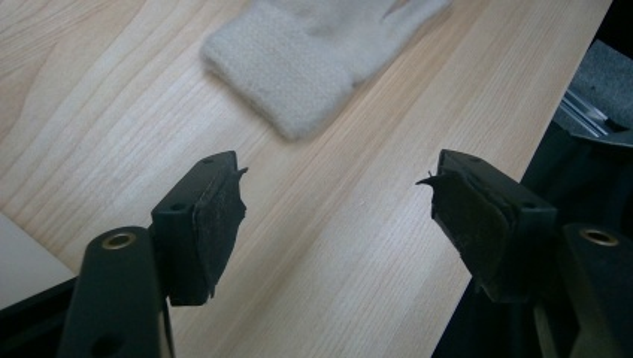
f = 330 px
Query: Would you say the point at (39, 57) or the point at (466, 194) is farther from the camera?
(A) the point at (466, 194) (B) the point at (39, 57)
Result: (B) the point at (39, 57)
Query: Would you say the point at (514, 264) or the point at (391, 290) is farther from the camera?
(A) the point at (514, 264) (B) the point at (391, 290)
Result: (B) the point at (391, 290)
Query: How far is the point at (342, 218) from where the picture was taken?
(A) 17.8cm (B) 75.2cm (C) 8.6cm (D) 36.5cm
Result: (A) 17.8cm
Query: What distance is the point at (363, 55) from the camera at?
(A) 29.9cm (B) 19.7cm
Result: (B) 19.7cm
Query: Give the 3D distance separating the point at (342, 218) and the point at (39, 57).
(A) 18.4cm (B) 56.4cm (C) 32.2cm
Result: (A) 18.4cm
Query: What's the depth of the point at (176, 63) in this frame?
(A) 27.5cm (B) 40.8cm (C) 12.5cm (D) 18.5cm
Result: (D) 18.5cm
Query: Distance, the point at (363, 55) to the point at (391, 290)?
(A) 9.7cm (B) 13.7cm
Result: (B) 13.7cm
